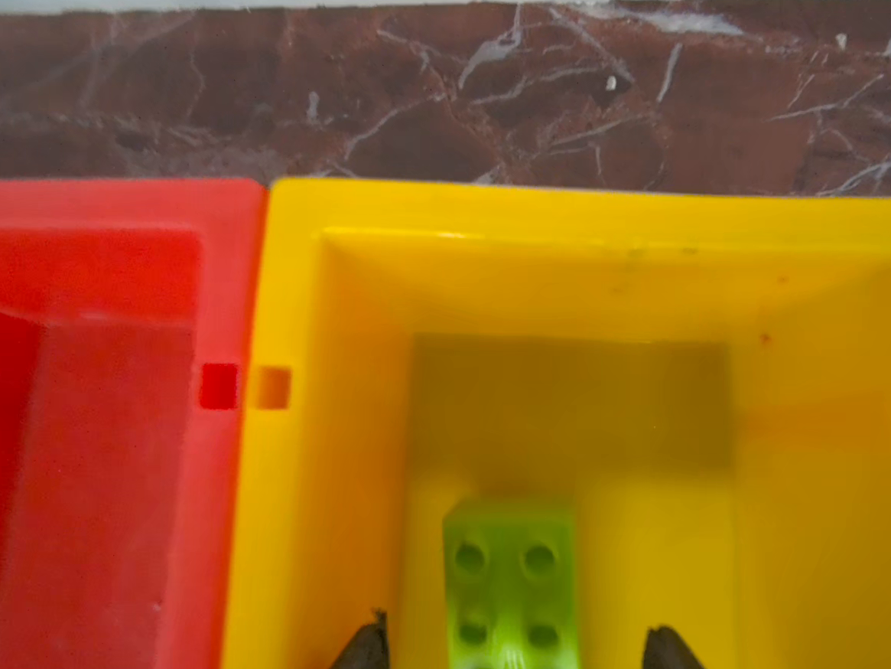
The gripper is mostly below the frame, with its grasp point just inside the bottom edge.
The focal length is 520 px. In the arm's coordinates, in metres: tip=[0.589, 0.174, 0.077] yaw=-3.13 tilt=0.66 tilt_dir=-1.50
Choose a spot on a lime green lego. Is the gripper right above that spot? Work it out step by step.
Lime green lego: at (509, 543)
Going straight down, the gripper lands at: (517, 612)
Offset right in the image ~ -0.002 m
Offset up in the image ~ 0.014 m
Image right, in the arm's axes = (cos(yaw), sin(yaw)) = (cos(-3.13), sin(-3.13)) = (-1.000, -0.012)
Image up, in the arm's axes = (-sin(yaw), cos(yaw)) = (0.012, -1.000)
Move = offset right * image right + offset up * image up = -0.002 * (-1.000, -0.012) + 0.014 * (0.012, -1.000) = (0.002, -0.014) m
Goal = tip + move = (0.589, 0.174) + (0.002, -0.014) = (0.591, 0.160) m
Distance to move = sqrt(0.002**2 + (-0.014)**2) = 0.014 m
Lined up (within 0.02 m)? 0.014 < 0.02, so yes
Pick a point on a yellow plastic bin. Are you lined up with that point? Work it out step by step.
Yellow plastic bin: at (708, 367)
Going straight down, the gripper lands at: (517, 612)
Offset right in the image ~ 0.057 m
Offset up in the image ~ 0.058 m
Image right, in the arm's axes = (cos(yaw), sin(yaw)) = (cos(-3.13), sin(-3.13)) = (-1.000, -0.012)
Image up, in the arm's axes = (-sin(yaw), cos(yaw)) = (0.012, -1.000)
Move = offset right * image right + offset up * image up = 0.057 * (-1.000, -0.012) + 0.058 * (0.012, -1.000) = (-0.056, -0.059) m
Goal = tip + move = (0.589, 0.174) + (-0.056, -0.059) = (0.533, 0.115) m
Distance to move = sqrt((-0.056)**2 + (-0.059)**2) = 0.081 m
Lined up (within 0.02 m)? 0.081 >= 0.02, so no
